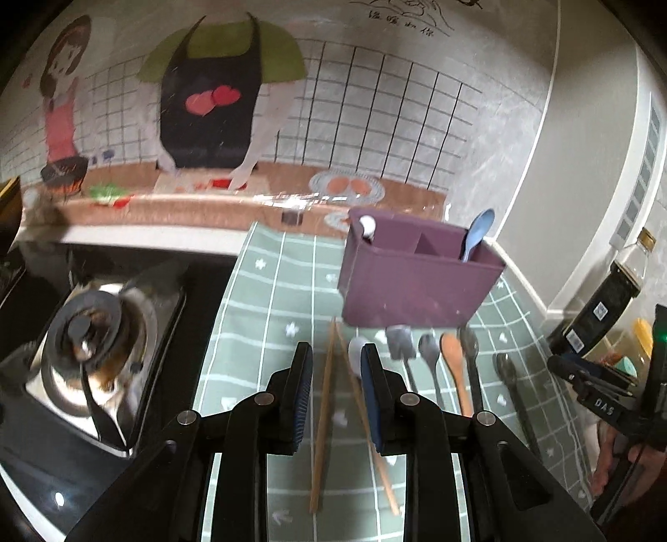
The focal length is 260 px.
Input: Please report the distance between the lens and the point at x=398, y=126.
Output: 312 mm
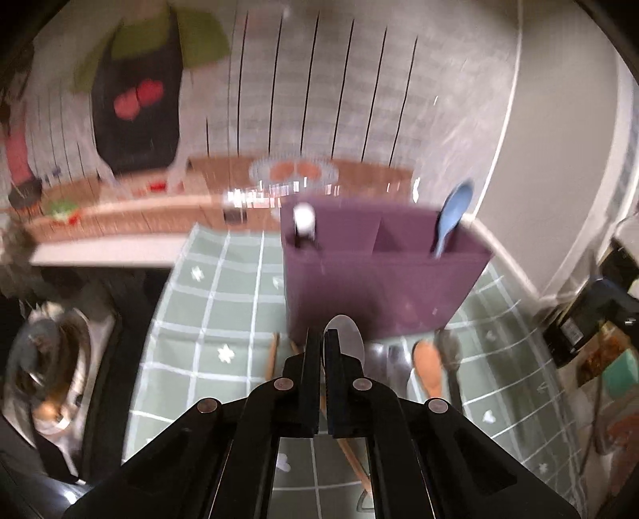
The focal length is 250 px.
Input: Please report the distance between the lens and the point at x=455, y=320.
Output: 262 mm
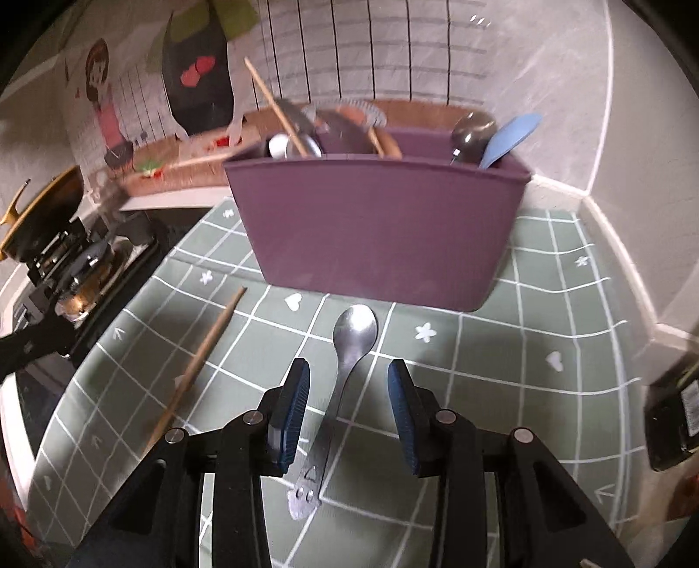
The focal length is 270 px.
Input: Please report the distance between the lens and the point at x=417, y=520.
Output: 97 mm
